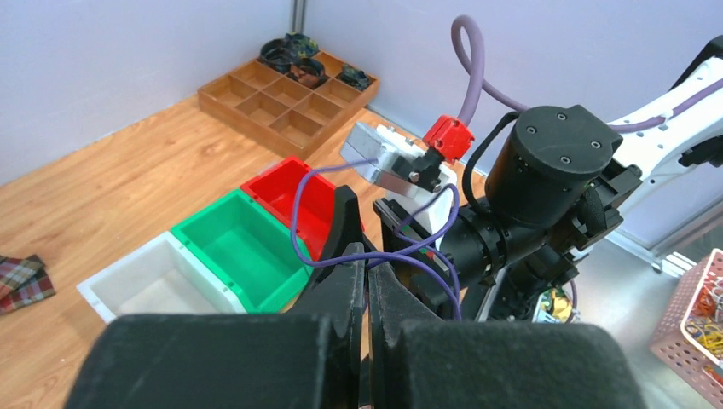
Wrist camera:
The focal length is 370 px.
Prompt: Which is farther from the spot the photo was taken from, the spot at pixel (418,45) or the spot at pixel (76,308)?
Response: the spot at pixel (418,45)

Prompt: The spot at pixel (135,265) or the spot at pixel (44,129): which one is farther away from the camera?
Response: the spot at pixel (44,129)

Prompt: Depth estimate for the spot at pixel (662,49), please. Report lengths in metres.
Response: about 0.623 metres

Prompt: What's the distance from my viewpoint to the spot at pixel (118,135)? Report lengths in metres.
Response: about 0.688 metres

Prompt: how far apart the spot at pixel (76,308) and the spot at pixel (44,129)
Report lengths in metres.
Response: about 0.306 metres

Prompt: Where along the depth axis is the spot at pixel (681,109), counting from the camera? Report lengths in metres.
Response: about 0.319 metres

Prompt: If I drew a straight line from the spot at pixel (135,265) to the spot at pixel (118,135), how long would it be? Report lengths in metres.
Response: about 0.342 metres

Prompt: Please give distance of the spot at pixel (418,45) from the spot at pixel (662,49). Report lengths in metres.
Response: about 0.456 metres

